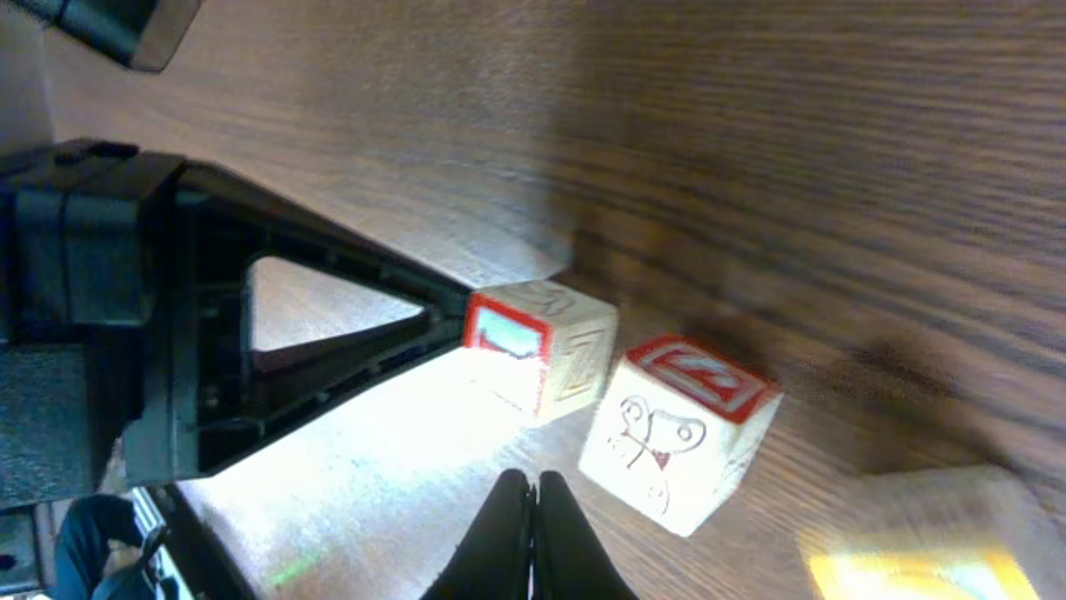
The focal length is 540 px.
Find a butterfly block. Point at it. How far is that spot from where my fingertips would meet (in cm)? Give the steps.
Where the fingertips would meet: pixel (527, 497), depth ≈ 9.5 cm
Butterfly block: pixel (687, 410), depth ≈ 11.3 cm
Forward = object depth − fingertip depth = 11.3 − 9.5 = 1.8 cm
Right of the fingertips ≈ 3.3 cm
Down from the fingertips ≈ -1.1 cm
Distance = √(forward² + right² + down²) = √(1.8² + 3.3² + (-1.1)²) = 3.9 cm
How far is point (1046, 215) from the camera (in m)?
0.095
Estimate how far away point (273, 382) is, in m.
0.132
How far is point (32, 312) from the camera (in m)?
0.086
